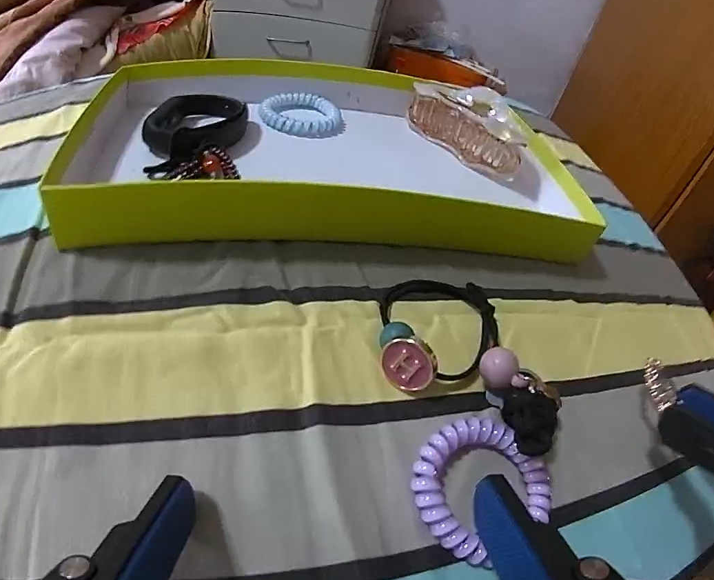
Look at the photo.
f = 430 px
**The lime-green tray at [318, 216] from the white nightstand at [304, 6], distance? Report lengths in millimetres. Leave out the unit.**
889

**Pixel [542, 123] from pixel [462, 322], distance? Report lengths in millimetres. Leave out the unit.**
324

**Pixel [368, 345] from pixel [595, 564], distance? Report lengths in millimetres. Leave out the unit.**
109

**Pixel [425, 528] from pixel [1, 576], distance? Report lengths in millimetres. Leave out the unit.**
137

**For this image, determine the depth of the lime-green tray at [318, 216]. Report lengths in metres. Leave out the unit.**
0.17

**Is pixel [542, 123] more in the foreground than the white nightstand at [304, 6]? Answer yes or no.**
yes

